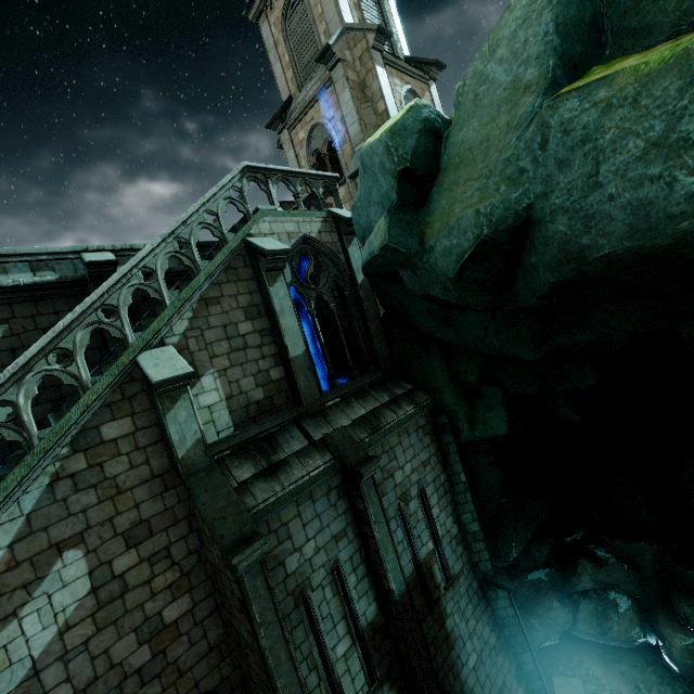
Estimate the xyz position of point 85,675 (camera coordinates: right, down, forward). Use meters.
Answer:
(-4.29, 5.37, 5.68)

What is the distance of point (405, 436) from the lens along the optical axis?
33.5 ft

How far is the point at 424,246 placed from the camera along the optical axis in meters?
6.36

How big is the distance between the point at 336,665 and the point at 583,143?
33.5 ft

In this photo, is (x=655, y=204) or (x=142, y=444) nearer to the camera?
(x=655, y=204)

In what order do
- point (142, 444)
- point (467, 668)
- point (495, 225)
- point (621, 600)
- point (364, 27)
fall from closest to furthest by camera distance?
point (495, 225), point (142, 444), point (467, 668), point (364, 27), point (621, 600)

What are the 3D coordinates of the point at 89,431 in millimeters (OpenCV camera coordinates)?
(-4647, 1517, 6262)

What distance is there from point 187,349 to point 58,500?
11.0 feet

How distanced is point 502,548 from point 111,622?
14.1 metres

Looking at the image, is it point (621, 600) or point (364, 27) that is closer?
point (364, 27)

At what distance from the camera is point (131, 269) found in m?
7.03

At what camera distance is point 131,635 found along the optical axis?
615 cm

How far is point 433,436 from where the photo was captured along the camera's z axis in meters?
11.1

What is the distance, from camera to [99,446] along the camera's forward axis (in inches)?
249

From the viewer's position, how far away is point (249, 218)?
29.9ft

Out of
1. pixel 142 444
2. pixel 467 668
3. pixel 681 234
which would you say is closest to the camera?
pixel 681 234

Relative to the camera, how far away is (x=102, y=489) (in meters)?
6.23

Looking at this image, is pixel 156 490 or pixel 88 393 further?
pixel 156 490

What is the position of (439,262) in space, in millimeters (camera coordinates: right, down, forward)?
(1619, -1467, 6059)

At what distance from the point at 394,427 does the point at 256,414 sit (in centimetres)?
378

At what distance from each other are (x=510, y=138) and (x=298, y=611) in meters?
9.14

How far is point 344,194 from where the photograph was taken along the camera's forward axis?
50.8ft

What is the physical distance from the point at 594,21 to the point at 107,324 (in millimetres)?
8605
